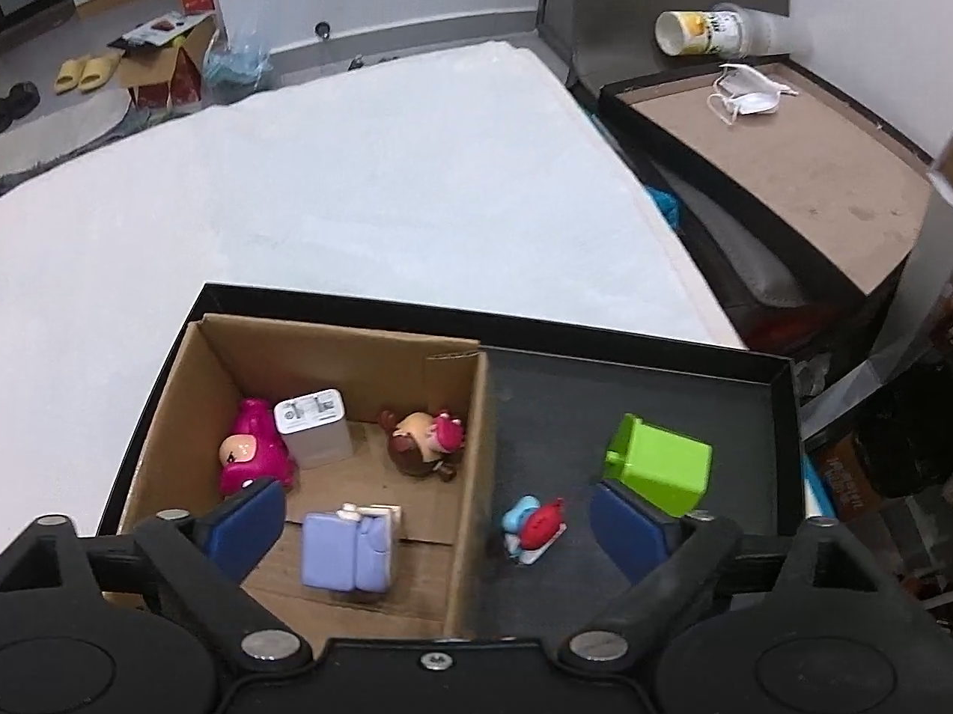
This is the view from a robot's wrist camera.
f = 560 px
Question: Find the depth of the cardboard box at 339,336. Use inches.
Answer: 10.0

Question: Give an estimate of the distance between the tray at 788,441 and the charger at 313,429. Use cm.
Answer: 27.6

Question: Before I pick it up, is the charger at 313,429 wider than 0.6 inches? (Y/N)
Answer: Y

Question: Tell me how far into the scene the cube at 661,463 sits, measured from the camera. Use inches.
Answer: 10.2

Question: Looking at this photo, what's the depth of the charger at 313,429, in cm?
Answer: 27.4

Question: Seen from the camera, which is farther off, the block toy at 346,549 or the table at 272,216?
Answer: table

